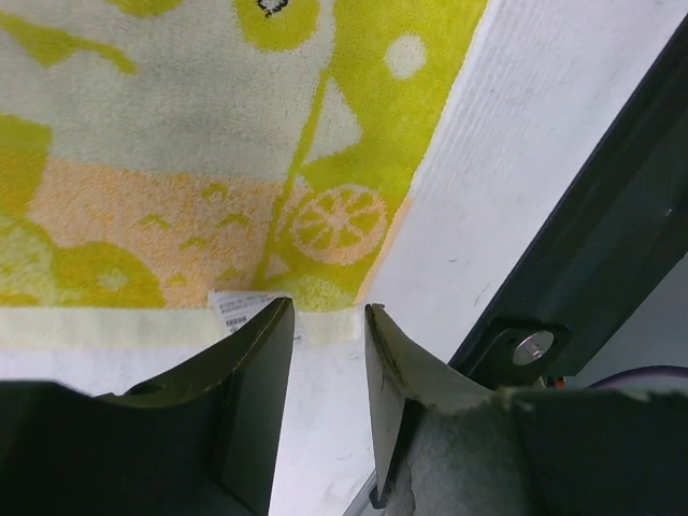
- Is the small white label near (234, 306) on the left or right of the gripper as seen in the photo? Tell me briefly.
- In this image, the small white label near (234, 306) sits on the gripper's left.
